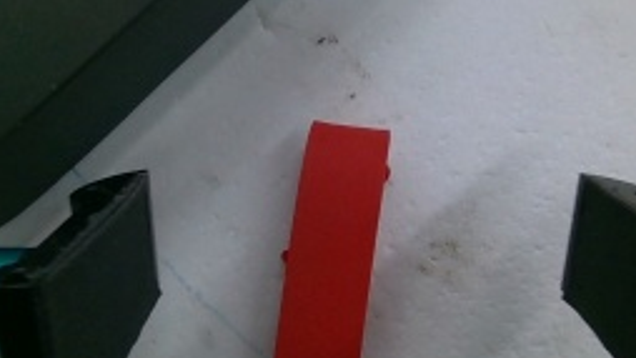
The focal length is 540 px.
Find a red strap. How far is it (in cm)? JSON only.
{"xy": [346, 171], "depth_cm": 10.5}
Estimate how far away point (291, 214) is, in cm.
11.8
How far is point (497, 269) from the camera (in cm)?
11.8
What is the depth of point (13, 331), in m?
0.062
